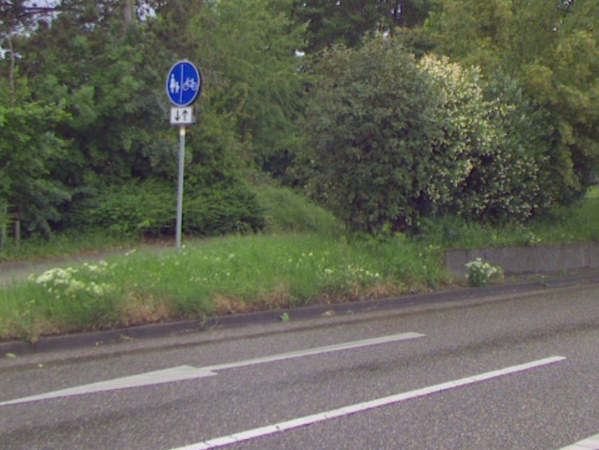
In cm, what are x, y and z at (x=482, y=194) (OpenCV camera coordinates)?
(332, -54, 1511)

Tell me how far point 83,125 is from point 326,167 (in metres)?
10.9

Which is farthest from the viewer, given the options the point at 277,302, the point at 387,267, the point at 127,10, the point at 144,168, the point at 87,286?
the point at 127,10

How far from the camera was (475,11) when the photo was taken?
1681 cm

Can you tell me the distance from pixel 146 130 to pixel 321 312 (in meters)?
10.3

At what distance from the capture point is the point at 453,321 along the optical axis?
9751 mm

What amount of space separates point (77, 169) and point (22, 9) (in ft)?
23.2

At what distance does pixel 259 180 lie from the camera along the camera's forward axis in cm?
2598

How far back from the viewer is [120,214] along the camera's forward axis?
61.3 feet

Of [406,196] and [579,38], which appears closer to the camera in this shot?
[406,196]

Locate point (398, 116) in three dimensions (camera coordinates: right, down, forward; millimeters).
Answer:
(1567, -1661, 13151)

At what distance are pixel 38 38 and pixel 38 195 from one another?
4.39 metres

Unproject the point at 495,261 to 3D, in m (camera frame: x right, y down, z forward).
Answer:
(3.26, 0.57, 13.90)

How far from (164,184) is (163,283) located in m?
10.9

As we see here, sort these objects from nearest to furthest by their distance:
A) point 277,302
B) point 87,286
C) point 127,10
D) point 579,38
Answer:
point 87,286
point 277,302
point 579,38
point 127,10

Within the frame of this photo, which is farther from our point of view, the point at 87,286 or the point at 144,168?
the point at 144,168

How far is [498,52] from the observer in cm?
1564

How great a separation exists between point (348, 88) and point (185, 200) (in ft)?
26.4

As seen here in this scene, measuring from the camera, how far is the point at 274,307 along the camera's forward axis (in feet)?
33.0

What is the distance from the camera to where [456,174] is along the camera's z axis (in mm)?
13493

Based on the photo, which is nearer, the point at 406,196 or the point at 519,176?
the point at 406,196

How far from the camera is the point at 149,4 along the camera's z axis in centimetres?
2514

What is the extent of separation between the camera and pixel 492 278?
43.6ft
